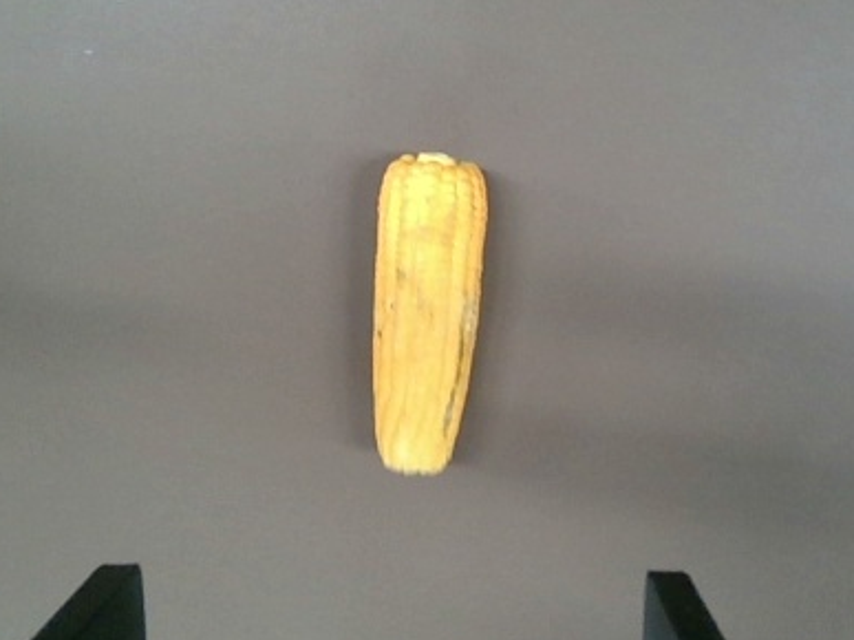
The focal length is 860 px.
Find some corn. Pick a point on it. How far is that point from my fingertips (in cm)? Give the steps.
Where the fingertips would meet: pixel (401, 592), depth ≈ 16.4 cm
Corn: pixel (431, 195), depth ≈ 37.7 cm
Forward = object depth - fingertip depth = 37.7 - 16.4 = 21.3 cm
Right of the fingertips ≈ -0.1 cm
Down from the fingertips ≈ -9.8 cm
Straight-line distance = sqrt(forward^2 + right^2 + down^2) = sqrt(21.3^2 + (-0.1)^2 + (-9.8)^2) = 23.4 cm
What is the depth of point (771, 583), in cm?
47.0
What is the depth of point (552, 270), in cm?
43.2
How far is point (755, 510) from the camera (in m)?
0.460
